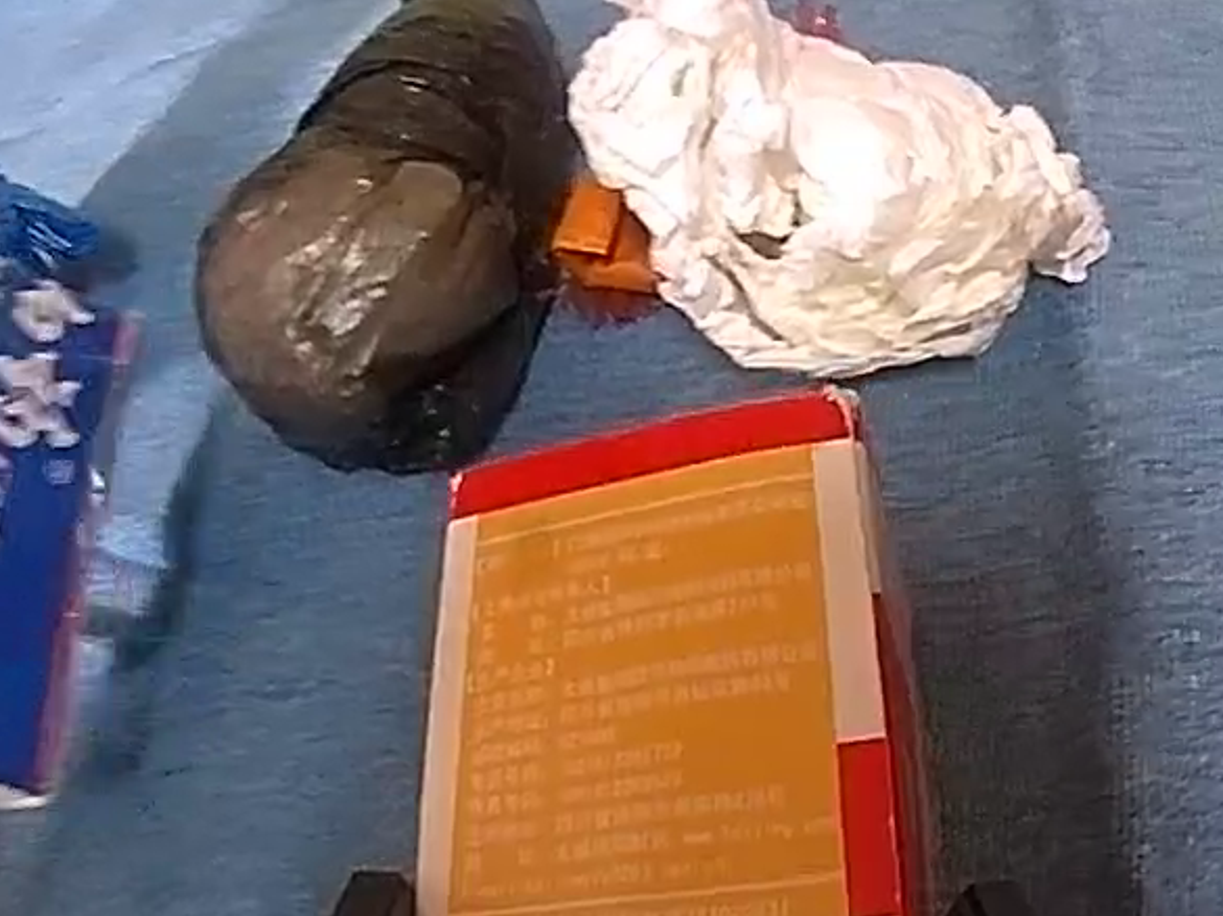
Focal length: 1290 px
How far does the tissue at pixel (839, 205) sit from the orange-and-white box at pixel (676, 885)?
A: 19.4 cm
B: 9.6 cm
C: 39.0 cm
B
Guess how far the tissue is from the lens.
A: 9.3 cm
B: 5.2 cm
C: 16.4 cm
C
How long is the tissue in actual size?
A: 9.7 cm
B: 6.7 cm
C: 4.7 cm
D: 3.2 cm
B
